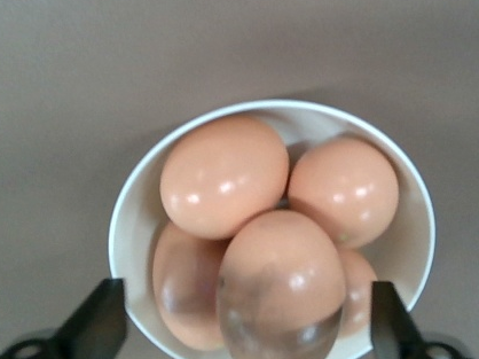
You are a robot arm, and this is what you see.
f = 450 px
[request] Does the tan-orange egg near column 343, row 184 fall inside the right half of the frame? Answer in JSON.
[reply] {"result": "yes"}
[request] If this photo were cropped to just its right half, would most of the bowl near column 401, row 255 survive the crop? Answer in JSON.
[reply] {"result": "yes"}
